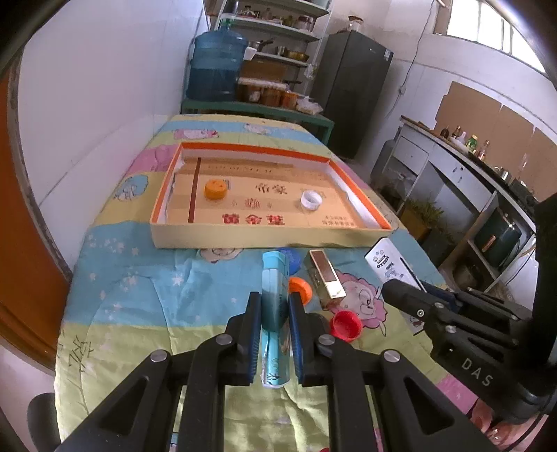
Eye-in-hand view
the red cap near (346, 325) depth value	183 mm
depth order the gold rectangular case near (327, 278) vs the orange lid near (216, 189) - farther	the orange lid
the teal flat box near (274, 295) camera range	112 mm
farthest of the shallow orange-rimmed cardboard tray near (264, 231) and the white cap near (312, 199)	the white cap
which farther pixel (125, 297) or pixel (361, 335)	pixel (361, 335)
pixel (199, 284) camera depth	178 mm
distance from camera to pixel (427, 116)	1358 mm
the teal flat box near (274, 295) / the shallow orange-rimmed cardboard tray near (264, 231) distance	107 mm
